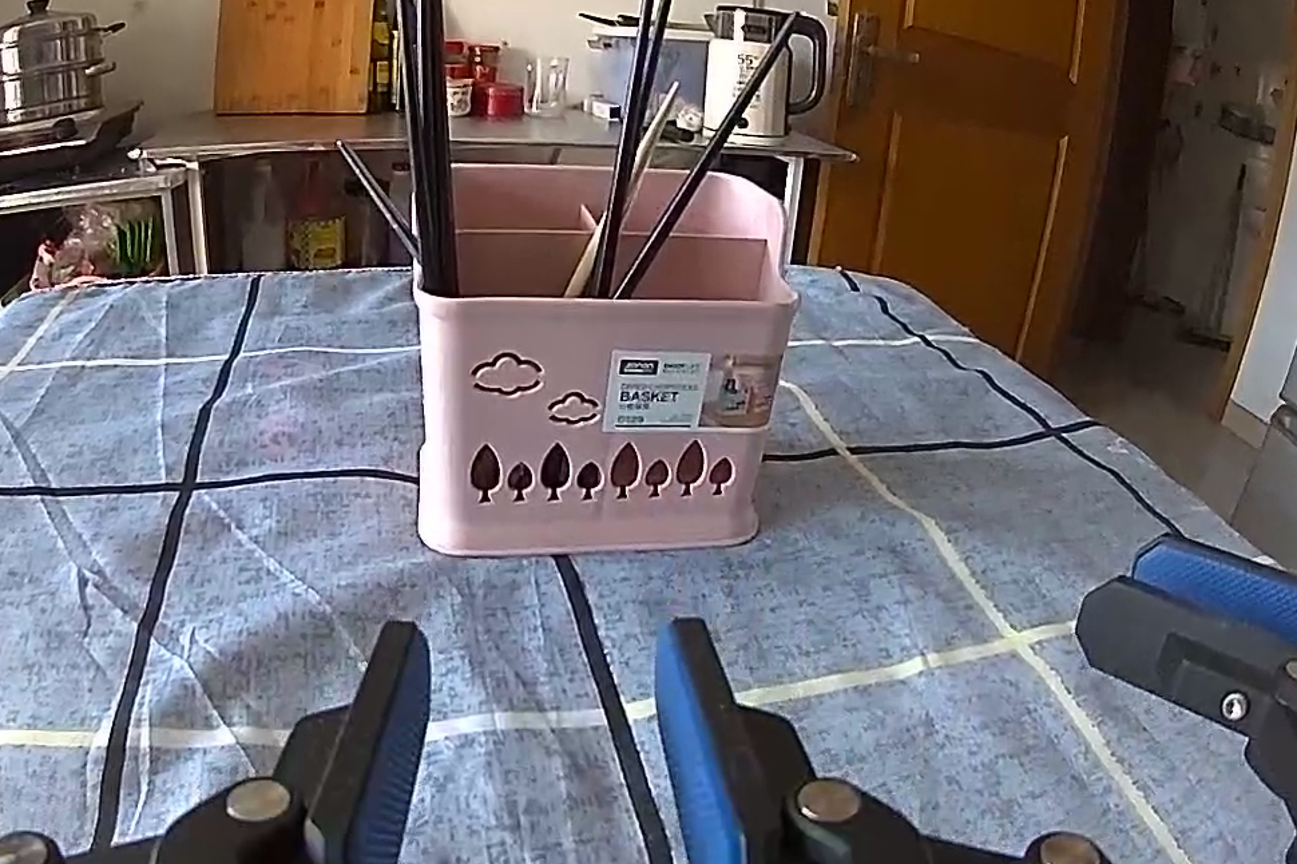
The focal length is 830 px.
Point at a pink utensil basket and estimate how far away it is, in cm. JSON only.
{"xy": [575, 420], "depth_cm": 31.3}
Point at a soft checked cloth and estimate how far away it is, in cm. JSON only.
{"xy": [130, 541], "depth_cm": 31.5}
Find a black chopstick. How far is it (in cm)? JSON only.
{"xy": [665, 226], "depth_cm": 27.8}
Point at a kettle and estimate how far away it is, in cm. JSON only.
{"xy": [746, 34], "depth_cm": 121.8}
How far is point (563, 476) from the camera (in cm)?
32.8
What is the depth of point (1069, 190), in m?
1.56
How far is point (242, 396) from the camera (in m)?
0.43
